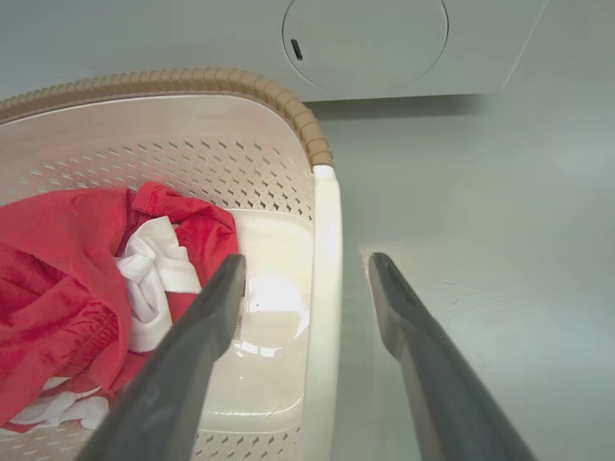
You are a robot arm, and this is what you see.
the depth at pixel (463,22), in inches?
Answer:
Roughly 8.0 in
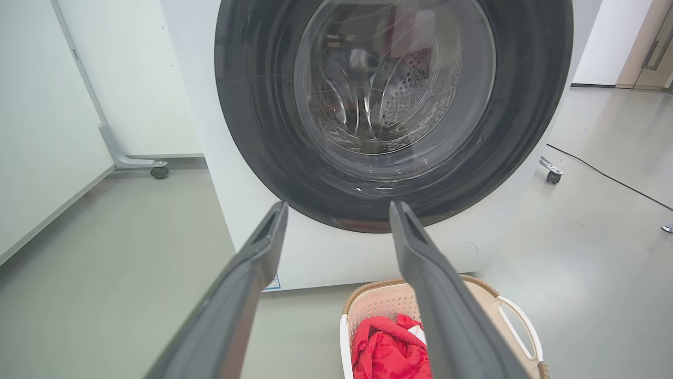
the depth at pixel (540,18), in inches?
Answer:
Roughly 11.6 in
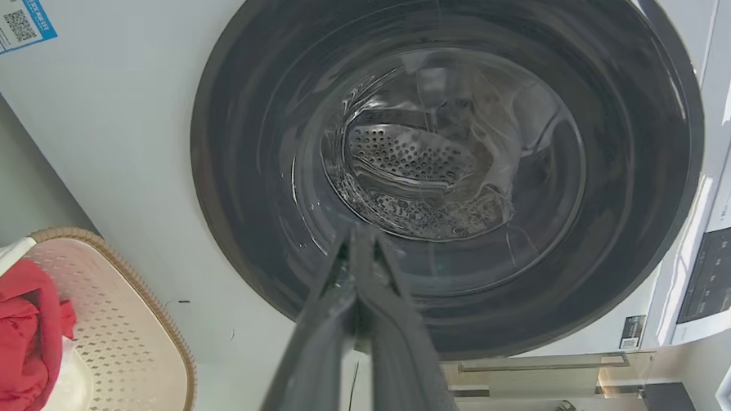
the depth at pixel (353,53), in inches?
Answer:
Roughly 13.1 in
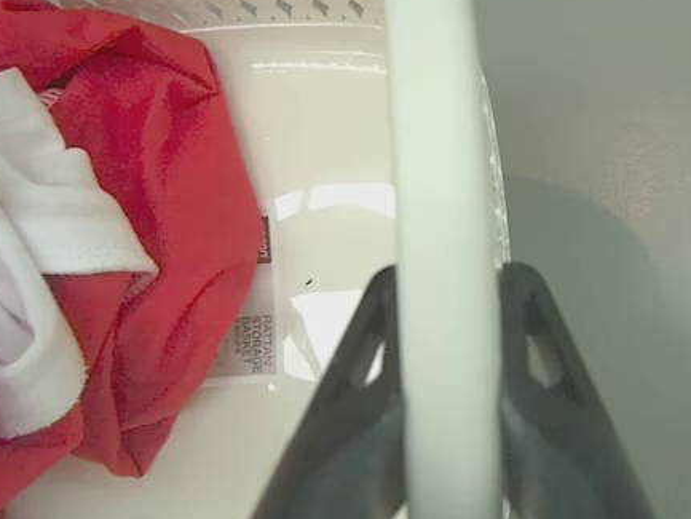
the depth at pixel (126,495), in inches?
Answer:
Roughly 10.3 in
